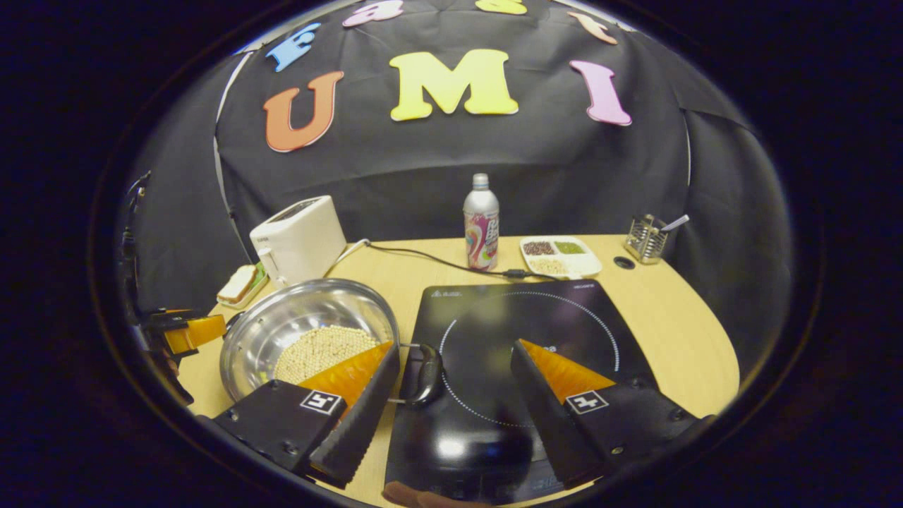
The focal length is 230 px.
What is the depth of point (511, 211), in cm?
65.3
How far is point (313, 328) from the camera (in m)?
0.294
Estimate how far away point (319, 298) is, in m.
0.317
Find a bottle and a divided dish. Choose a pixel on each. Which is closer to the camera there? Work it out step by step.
Bottle: at (481, 224), depth ≈ 39.6 cm
Divided dish: at (561, 255), depth ≈ 44.9 cm
Depths: 39.6 < 44.9
Closer to the camera: bottle
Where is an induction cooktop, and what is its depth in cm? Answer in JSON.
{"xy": [489, 367], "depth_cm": 20.6}
